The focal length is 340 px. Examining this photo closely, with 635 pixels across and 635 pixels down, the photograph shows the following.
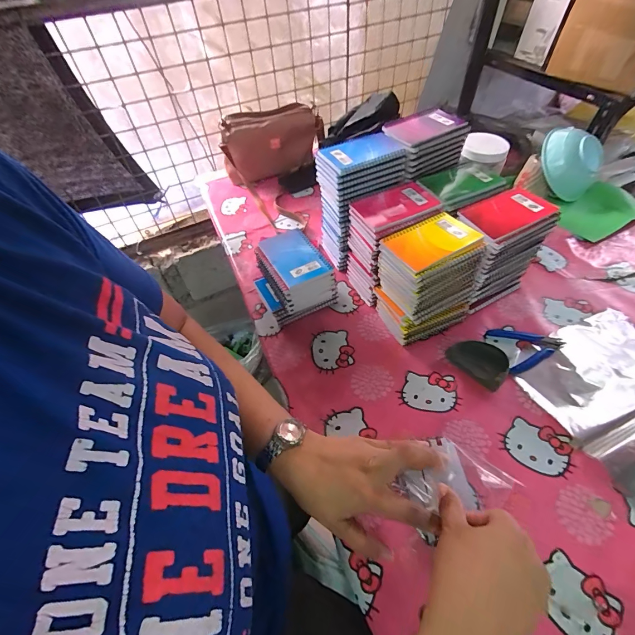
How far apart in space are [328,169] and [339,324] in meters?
0.270

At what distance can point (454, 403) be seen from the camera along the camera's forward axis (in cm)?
52.0

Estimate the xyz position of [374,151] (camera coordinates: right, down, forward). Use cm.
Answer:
(9.7, -28.6, 58.0)

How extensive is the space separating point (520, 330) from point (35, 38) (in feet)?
3.856

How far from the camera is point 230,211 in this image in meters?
0.862

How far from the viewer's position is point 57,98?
2.673 feet

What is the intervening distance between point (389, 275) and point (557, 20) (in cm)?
87.5

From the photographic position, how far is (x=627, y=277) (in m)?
0.649

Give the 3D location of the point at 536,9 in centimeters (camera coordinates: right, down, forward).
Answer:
(56.7, -80.0, 87.6)

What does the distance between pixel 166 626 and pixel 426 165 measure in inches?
26.80

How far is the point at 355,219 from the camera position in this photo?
0.575 m

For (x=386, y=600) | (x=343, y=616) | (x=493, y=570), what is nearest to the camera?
(x=493, y=570)

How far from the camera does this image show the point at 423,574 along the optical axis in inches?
15.35

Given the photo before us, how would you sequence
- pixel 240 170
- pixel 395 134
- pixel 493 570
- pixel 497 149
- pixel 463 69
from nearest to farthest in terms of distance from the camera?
pixel 493 570 → pixel 395 134 → pixel 497 149 → pixel 240 170 → pixel 463 69

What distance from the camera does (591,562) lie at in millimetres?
391

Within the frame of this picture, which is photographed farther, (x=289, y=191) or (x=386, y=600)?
(x=289, y=191)

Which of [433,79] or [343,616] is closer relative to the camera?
[343,616]

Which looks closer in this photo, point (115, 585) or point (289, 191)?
point (115, 585)

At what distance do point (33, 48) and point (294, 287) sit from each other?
0.843m

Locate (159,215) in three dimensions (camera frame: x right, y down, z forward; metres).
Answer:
(-0.474, -0.304, 1.009)

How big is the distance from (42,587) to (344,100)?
1176mm

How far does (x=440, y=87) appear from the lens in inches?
49.07

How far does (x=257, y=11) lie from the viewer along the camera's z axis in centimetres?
78.0
